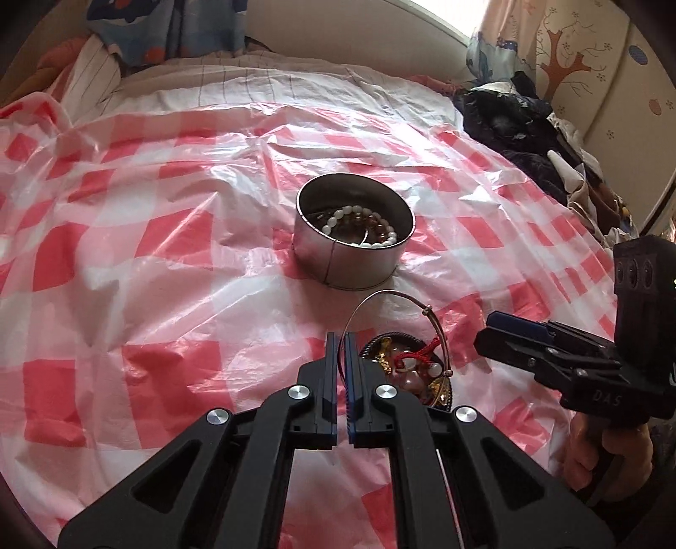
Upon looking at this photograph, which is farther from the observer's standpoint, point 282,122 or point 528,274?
point 282,122

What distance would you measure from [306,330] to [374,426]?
0.111 metres

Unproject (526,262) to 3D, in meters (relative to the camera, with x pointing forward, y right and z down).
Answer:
(0.264, 0.240, -0.016)

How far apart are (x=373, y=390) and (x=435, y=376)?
0.302 feet

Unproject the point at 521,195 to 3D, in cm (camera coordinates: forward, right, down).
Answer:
(43.7, 39.9, -17.2)

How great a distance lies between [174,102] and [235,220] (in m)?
0.415

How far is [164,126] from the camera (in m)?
0.265

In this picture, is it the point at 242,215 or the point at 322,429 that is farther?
the point at 242,215

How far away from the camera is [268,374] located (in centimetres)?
13.3

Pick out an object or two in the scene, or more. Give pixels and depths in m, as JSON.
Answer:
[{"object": "red-checked sheet", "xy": [169, 262], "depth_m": 0.137}, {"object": "metal tin", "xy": [353, 264], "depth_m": 0.191}]

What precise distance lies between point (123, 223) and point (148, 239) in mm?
41

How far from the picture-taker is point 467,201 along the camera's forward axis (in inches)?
13.14

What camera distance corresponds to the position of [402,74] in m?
0.874

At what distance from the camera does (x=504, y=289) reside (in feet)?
0.779

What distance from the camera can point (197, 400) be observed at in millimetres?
105

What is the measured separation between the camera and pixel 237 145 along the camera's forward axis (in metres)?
0.280

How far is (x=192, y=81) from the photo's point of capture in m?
0.413

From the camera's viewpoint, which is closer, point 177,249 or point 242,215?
point 177,249
